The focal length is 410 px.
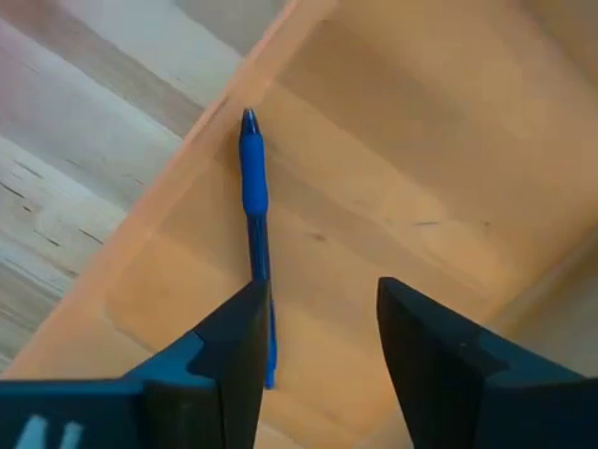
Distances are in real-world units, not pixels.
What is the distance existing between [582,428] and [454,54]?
0.166m

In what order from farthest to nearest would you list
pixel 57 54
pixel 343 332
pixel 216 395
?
pixel 343 332 > pixel 57 54 > pixel 216 395

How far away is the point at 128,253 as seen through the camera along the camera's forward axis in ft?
0.644

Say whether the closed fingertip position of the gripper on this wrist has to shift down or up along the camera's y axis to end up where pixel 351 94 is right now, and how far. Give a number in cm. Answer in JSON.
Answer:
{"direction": "up", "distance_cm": 7.6}

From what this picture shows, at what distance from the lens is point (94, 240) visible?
0.193m

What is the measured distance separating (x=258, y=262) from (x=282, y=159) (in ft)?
0.166

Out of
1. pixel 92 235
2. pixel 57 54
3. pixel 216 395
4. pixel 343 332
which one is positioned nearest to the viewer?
pixel 216 395

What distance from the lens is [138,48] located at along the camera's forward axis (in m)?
0.167

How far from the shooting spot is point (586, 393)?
43 millimetres

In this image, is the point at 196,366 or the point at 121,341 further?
the point at 121,341

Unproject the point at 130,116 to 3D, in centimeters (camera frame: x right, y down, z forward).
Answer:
(-7.4, -4.7, 17.6)

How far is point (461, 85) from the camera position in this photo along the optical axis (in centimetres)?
17.9

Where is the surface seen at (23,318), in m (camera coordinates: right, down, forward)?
(-0.143, 0.049, 0.204)

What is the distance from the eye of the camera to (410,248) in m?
0.202

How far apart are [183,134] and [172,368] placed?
0.138 metres

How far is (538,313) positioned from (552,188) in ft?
0.225

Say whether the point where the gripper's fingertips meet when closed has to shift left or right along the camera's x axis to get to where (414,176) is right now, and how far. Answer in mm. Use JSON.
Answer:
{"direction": "right", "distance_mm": 46}

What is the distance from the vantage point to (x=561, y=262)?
209 mm

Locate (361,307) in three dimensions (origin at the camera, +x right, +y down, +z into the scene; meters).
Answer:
(0.033, 0.043, 0.212)

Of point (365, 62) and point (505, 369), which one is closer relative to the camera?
point (505, 369)

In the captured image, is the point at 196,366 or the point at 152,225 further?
the point at 152,225

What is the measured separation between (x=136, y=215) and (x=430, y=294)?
0.153 meters

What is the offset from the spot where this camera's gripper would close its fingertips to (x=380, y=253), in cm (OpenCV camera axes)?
(3.2, -0.4, 9.3)

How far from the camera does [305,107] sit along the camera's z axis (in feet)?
0.585

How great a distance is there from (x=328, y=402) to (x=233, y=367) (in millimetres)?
188

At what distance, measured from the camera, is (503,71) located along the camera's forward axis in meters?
0.178

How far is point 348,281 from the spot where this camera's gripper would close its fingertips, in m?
0.099
